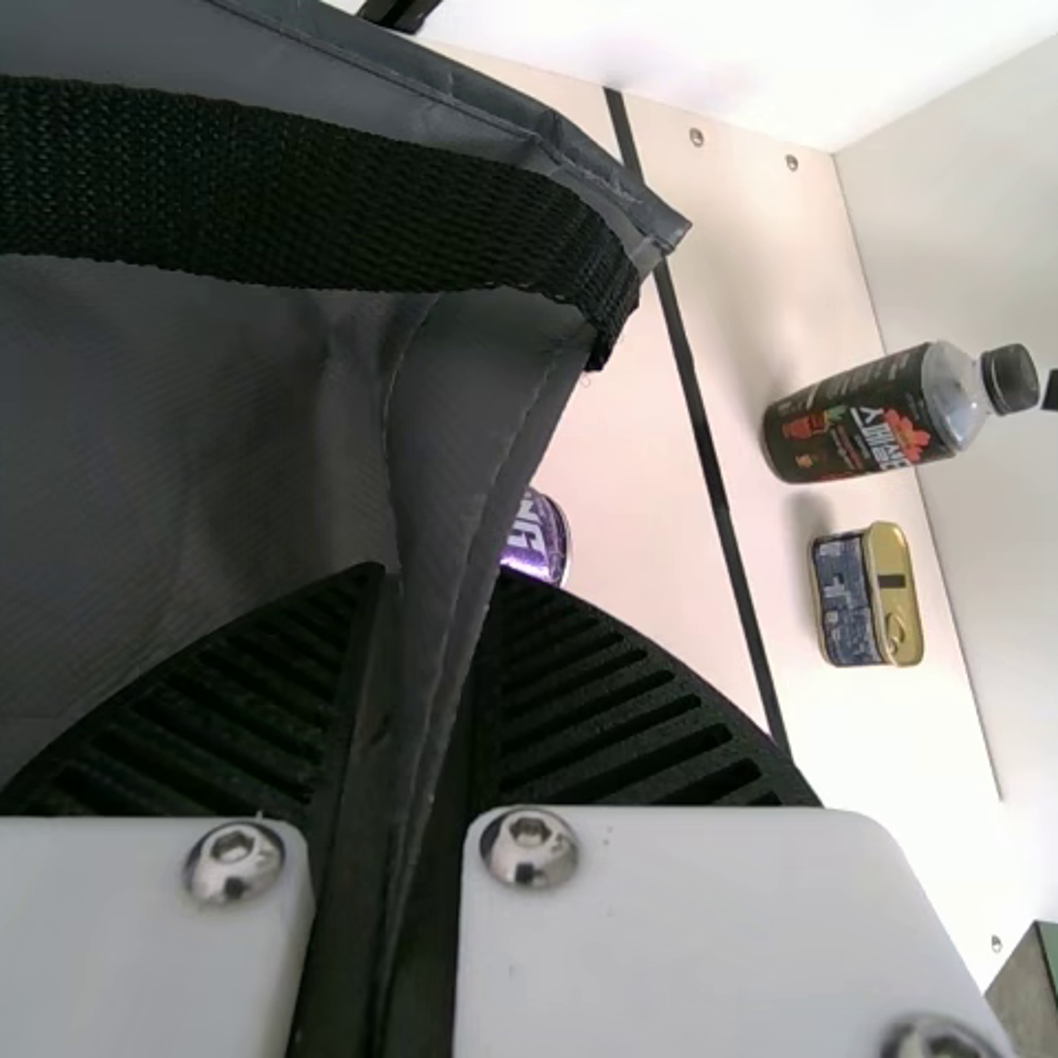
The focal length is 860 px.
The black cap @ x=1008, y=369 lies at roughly 50 centimetres from the camera.
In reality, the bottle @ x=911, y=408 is 7 centimetres wide.
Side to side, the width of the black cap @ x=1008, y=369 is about 3 centimetres.
